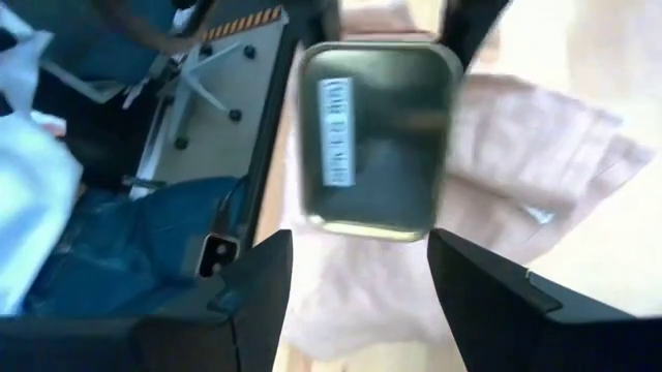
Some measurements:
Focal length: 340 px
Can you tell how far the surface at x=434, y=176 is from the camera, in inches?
It's roughly 4.2 in from the lens.
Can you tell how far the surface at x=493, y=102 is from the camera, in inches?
It's roughly 10.1 in from the lens.
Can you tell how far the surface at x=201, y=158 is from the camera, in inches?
It's roughly 69.7 in from the lens.
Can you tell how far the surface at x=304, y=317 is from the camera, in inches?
It's roughly 10.5 in from the lens.
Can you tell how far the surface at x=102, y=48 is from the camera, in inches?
It's roughly 53.9 in from the lens.
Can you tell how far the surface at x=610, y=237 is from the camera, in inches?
It's roughly 8.4 in from the lens.
